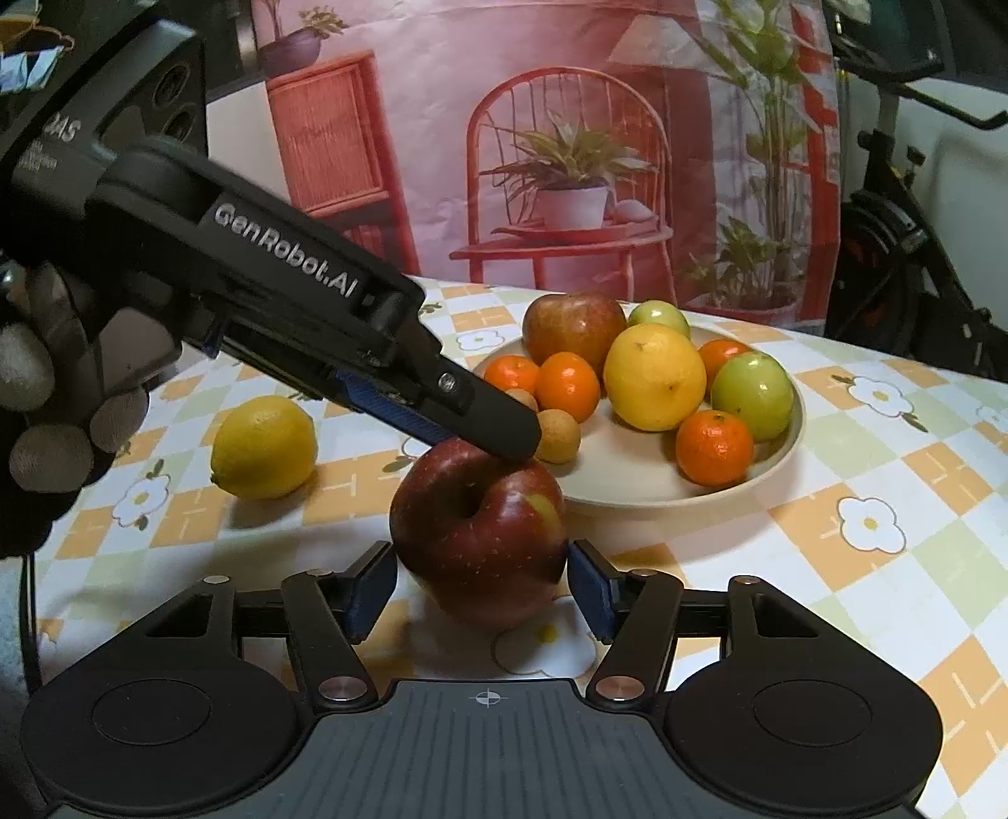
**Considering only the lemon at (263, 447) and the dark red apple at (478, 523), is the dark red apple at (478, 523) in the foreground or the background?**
the foreground

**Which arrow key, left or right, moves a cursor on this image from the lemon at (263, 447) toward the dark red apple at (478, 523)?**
right

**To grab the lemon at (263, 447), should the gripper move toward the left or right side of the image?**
left

